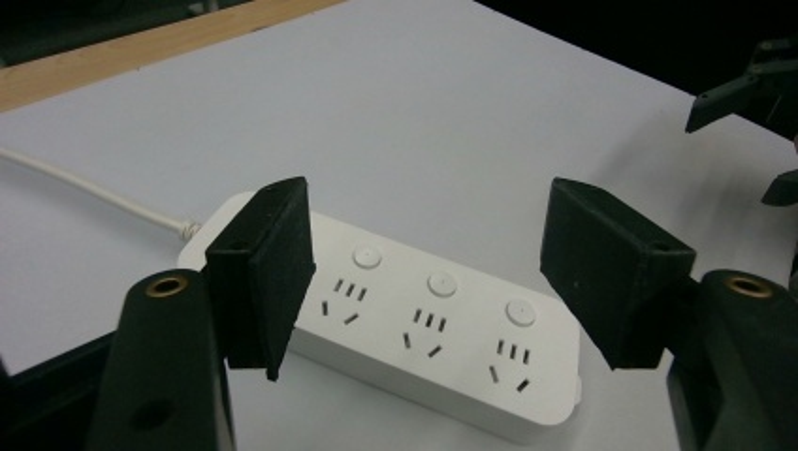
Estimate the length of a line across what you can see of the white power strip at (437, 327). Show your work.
Physical span ≈ 7.2 cm
Endpoints: (411, 399), (460, 265)
Span in pixels = √((460 − 411)² + (399 − 265)²) = 143 px
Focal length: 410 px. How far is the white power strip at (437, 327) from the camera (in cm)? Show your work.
Depth = focal length × physical span / span in pixels = 410 × 7.2 / 143 = 20.6 cm
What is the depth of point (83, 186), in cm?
24.3
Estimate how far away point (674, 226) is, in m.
0.307
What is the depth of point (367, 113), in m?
0.355
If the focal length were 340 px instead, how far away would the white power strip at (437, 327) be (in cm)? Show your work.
Depth = focal length × physical span / span in pixels = 340 × 7.2 / 143 = 17.1 cm
